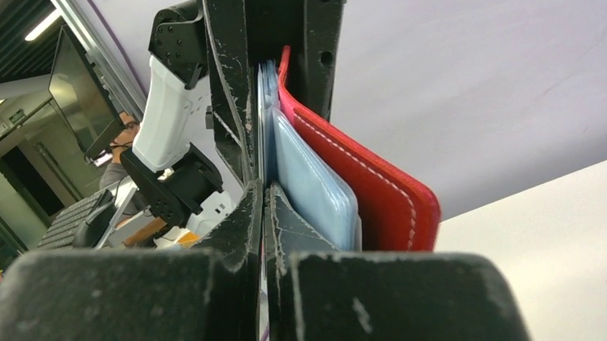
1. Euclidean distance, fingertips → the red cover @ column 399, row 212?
The red cover @ column 399, row 212 sits 0.065 metres from the gripper's fingertips.
